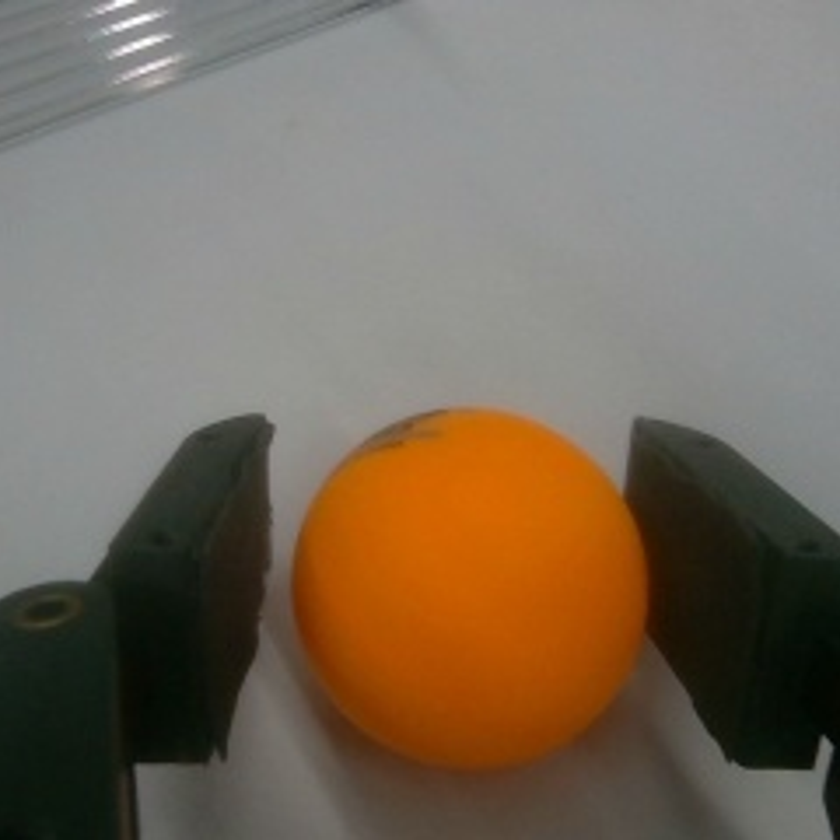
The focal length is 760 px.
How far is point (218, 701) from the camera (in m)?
0.070
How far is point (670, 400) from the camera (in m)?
0.131
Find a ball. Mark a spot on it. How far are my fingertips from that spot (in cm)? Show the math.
Where the fingertips would meet: pixel (436, 464), depth ≈ 11.2 cm
Ball: pixel (470, 586), depth ≈ 6.9 cm
Forward = object depth - fingertip depth = 6.9 - 11.2 = -4.3 cm
Right of the fingertips ≈ 0.0 cm
Down from the fingertips ≈ 0.9 cm
Distance = sqrt(forward^2 + right^2 + down^2) = sqrt((-4.3)^2 + 0.0^2 + 0.9^2) = 4.4 cm
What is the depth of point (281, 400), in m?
0.132
